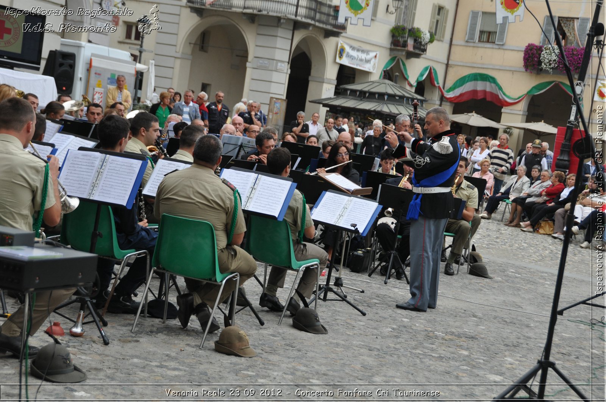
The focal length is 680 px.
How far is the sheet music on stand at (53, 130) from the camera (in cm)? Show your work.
Endpoints: (50, 120), (46, 142)
Physical size ≈ 25.3 cm
Apparent size = √((50 − 46)² + (142 − 120)²) = 22 px
Depth = focal length × physical size ÷ apparent size = 680 × 25.3 ÷ 22 = 782.0 cm
